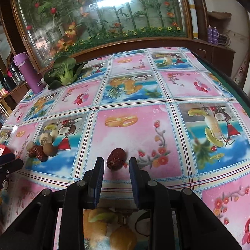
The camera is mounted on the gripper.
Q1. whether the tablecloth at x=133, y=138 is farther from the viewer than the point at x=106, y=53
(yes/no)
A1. No.

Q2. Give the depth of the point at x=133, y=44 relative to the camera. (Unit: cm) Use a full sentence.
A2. Measured from the camera, the point at x=133, y=44 is 93.3 cm away.

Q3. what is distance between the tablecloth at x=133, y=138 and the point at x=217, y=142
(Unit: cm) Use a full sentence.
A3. The actual distance between the tablecloth at x=133, y=138 and the point at x=217, y=142 is close to 12.7 cm.

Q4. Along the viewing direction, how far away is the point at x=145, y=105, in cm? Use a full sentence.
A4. Looking through the camera, the point at x=145, y=105 is about 20.6 cm away.

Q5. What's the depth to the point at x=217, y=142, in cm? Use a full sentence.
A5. From where the picture was taken, the point at x=217, y=142 is about 13.1 cm away.

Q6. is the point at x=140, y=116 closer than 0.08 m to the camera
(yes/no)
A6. No.

